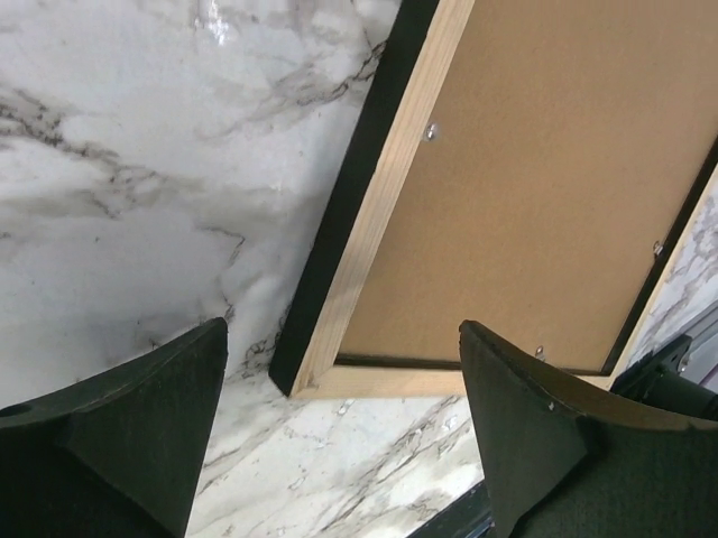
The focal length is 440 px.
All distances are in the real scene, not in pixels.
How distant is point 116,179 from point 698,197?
1.424 feet

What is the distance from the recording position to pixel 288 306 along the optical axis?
0.590 ft

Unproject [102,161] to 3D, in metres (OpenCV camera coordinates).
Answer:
(-0.074, -0.032, 0.124)

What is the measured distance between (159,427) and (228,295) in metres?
0.07

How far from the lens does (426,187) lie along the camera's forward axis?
0.19m

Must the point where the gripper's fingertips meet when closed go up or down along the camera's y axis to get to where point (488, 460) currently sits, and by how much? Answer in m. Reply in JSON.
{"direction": "down", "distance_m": 0.031}

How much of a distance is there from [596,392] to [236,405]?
0.463ft

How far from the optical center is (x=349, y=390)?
0.19m

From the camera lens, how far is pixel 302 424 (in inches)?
8.21

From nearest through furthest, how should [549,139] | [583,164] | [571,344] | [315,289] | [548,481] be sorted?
[548,481]
[315,289]
[549,139]
[583,164]
[571,344]

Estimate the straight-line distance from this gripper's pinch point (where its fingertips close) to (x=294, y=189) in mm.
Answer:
55

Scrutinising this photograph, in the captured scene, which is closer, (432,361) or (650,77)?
(432,361)

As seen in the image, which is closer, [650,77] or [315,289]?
[315,289]

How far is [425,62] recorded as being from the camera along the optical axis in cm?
15.3

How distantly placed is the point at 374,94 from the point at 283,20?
1.61 inches

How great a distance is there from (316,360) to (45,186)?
0.349ft

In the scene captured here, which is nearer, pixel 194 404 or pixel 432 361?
pixel 194 404

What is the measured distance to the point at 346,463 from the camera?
0.24 metres

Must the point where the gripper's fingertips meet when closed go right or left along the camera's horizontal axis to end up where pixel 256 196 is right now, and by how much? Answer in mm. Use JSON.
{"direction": "left", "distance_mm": 31}

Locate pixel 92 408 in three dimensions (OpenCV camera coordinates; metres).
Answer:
(-0.048, 0.024, 0.077)

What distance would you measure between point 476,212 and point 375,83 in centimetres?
8.1

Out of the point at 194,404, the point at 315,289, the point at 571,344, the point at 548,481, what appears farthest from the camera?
the point at 571,344

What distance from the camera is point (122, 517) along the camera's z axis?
0.277ft

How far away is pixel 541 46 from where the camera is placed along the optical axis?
7.80 inches

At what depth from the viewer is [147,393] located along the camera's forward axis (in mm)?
94

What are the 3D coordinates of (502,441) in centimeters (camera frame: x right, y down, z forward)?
(3.4, 4.0, 10.6)

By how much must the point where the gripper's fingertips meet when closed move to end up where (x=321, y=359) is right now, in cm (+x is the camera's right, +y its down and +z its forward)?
(-1.0, 1.5, 2.8)
